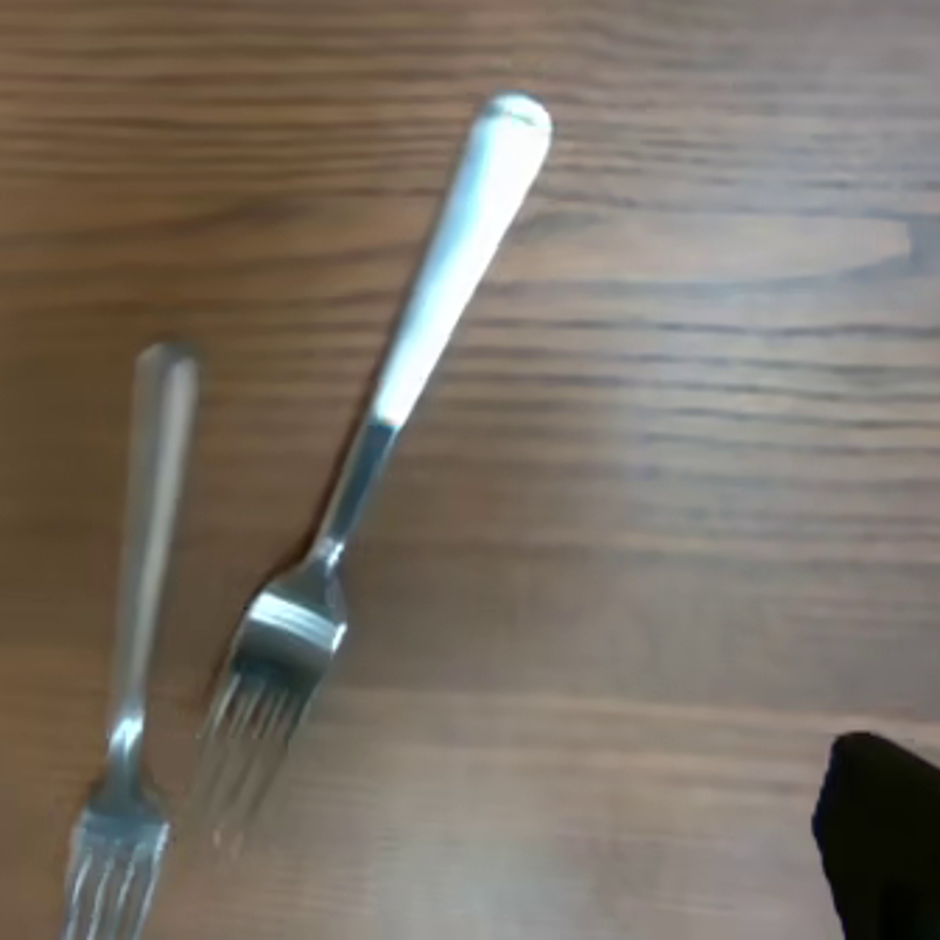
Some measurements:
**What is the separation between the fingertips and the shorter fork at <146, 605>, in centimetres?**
16 cm

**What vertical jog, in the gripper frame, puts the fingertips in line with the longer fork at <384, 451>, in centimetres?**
3 cm down

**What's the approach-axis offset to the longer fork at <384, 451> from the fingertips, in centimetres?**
13 cm

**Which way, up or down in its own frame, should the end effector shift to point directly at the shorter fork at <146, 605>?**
Down

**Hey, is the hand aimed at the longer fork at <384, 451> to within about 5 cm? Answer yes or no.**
Yes

